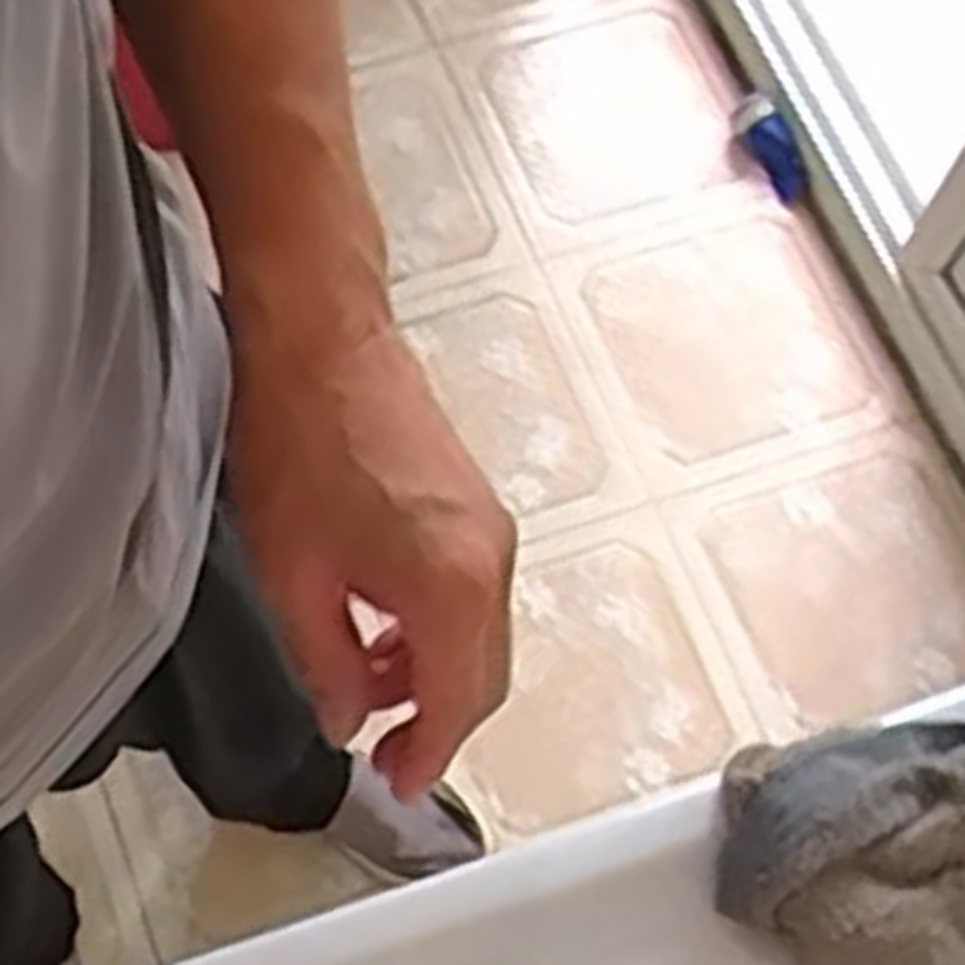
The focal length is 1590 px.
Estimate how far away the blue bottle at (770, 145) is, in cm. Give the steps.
Edge pixels: (731, 116), (809, 194)
Actual size ~ 12.0 cm
Size in the image = sqrt((809 - 731)**2 + (194 - 116)**2) = 110 px
Depth = focal length * actual size / size in the image = 1590 * 12.0 / 110 = 173.5 cm
